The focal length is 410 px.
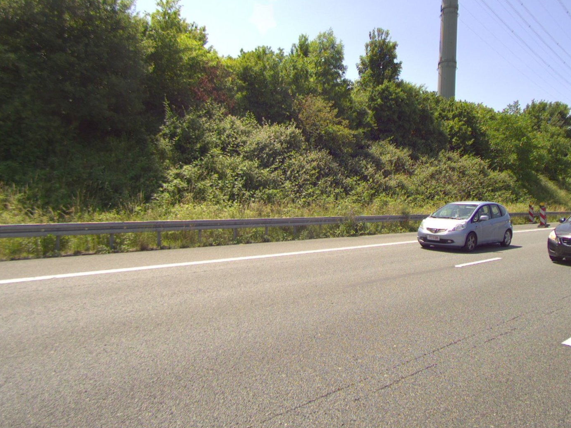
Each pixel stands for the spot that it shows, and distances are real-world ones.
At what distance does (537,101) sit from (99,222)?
2819 inches

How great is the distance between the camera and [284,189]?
20.2 metres

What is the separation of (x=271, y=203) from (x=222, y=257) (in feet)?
26.4

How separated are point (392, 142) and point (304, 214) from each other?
19.6 m

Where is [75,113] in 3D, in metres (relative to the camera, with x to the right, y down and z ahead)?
(-8.45, -3.92, 16.97)

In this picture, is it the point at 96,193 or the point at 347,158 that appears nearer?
the point at 96,193

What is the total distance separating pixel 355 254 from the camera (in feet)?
36.0

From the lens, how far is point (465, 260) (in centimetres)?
991

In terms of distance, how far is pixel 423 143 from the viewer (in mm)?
35328

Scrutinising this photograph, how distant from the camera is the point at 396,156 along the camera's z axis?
29.4m

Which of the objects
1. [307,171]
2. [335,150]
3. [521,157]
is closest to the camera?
[307,171]

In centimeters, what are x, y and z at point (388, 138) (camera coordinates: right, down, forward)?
(815, -575, 3193)

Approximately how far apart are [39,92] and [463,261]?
16.5m

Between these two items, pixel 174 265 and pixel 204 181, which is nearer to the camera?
pixel 174 265

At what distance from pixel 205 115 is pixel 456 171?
21259 mm

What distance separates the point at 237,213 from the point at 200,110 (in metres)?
9.02

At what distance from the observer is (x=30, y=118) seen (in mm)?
15685

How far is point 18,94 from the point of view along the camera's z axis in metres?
15.8

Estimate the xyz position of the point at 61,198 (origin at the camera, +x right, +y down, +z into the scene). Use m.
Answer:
(-7.56, -0.51, 14.40)

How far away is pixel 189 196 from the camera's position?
1725cm

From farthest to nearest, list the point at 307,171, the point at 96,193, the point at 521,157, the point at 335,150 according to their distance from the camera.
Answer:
the point at 521,157
the point at 335,150
the point at 307,171
the point at 96,193

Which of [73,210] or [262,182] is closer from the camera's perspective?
[73,210]

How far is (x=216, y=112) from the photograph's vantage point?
22.9 metres
